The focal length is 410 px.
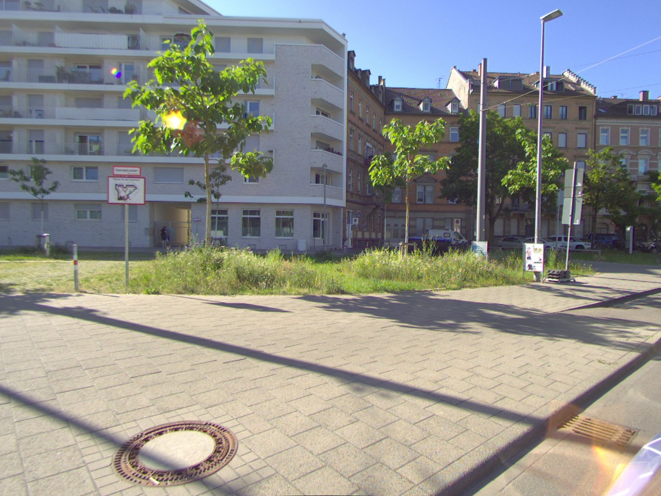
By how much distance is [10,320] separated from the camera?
5.83 m

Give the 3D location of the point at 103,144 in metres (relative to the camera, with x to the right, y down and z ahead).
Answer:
(-18.63, -8.14, 33.36)

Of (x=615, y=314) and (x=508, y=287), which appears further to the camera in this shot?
(x=508, y=287)

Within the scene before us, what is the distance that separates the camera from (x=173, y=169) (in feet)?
111

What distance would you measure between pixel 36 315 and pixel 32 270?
8.07 metres

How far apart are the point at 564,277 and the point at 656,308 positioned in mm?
4197

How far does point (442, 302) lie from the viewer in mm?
8524

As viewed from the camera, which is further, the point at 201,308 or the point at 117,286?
the point at 117,286

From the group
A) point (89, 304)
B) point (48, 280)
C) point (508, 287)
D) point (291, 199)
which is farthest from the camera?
point (291, 199)

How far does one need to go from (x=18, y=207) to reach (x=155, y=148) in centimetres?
3097

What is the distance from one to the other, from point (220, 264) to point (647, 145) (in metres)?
59.8

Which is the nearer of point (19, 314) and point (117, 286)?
point (19, 314)

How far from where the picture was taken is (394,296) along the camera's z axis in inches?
353

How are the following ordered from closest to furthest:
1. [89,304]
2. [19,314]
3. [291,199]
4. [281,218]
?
[19,314] → [89,304] → [291,199] → [281,218]

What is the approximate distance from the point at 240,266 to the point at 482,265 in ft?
26.0

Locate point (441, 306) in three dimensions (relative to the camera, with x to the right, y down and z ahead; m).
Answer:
(2.19, 1.12, 8.12)

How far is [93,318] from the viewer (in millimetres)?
6037

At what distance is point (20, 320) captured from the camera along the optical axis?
580 cm

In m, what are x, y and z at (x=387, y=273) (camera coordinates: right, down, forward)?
(1.72, 0.74, 12.40)

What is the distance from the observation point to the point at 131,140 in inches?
428

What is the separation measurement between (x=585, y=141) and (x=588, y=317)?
52706 millimetres

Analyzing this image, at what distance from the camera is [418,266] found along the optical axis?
12.0 m

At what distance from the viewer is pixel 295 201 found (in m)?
34.0
